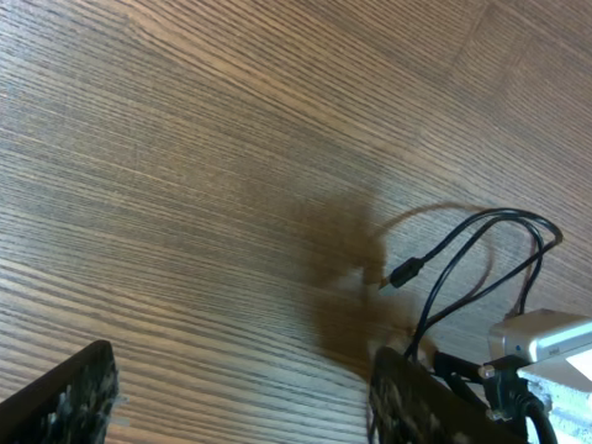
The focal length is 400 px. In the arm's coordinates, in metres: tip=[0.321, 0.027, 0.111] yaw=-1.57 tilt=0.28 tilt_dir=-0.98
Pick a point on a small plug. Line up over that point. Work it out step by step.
Small plug: pixel (403, 271)
Where the gripper would land: (192, 217)
Error right in the picture ≈ 0.133 m
Error up in the picture ≈ -0.045 m
Picture right, in the arm's axes = (cos(yaw), sin(yaw)) = (cos(-1.57), sin(-1.57)) = (0.001, -1.000)
Picture up, in the arm's axes = (-sin(yaw), cos(yaw)) = (1.000, 0.001)
Move = error right * picture right + error up * picture up = 0.133 * (0.001, -1.000) + (-0.045) * (1.000, 0.001) = (-0.045, -0.133) m
Goal = tip + move = (0.321, 0.027) + (-0.045, -0.133) = (0.276, -0.106) m
Distance to move = sqrt((-0.045)^2 + (-0.133)^2) = 0.140 m
Already lined up (within 0.02 m)? 0.140 >= 0.02, so no
